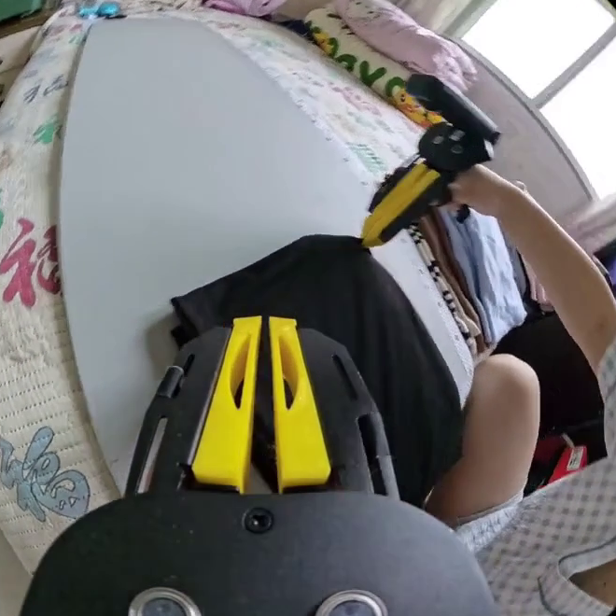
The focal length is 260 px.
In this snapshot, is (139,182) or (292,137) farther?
(292,137)

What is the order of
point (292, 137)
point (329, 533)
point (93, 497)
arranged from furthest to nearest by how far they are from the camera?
1. point (292, 137)
2. point (93, 497)
3. point (329, 533)

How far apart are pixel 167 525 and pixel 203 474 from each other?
0.71 inches

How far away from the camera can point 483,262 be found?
0.51 m

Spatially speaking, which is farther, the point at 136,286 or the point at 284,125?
the point at 284,125

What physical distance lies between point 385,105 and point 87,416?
4.653ft

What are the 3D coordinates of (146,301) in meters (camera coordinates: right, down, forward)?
(-0.150, -0.007, 0.213)

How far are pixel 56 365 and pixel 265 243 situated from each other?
26.0 cm

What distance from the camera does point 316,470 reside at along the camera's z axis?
0.201 ft

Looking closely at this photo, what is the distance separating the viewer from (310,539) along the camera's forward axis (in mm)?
41

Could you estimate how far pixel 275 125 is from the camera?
17.28 inches

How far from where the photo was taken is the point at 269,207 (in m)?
0.33

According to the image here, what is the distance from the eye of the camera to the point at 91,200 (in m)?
0.22

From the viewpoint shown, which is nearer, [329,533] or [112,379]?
[329,533]

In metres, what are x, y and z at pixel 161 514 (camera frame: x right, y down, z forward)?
(-0.030, 0.046, 0.040)

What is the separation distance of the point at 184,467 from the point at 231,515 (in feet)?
0.07

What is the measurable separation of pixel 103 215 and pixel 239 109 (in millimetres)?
358

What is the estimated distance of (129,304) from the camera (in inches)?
8.02

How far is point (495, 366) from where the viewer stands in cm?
45.5

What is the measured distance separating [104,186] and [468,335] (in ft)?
2.08

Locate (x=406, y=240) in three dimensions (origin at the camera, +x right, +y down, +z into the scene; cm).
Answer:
(18.8, -12.6, 47.3)

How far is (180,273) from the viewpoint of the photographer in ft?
0.79

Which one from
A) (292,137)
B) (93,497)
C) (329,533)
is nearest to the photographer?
(329,533)
